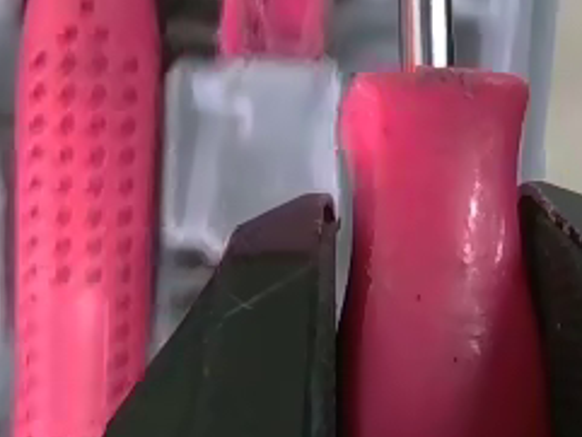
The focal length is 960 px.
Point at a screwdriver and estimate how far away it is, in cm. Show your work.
Pixel: (88, 66)
Edge pixels: (17, 65), (157, 69)
Size in pixels = sqrt((157 - 17)^2 + (69 - 65)^2) = 140 px
Real size ≈ 2.1 cm
Distance = focal length * real size / size in pixels = 960 * 2.1 / 140 = 14.4 cm
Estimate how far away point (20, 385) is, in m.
0.150
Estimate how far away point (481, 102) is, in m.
0.087
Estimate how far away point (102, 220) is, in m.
0.148
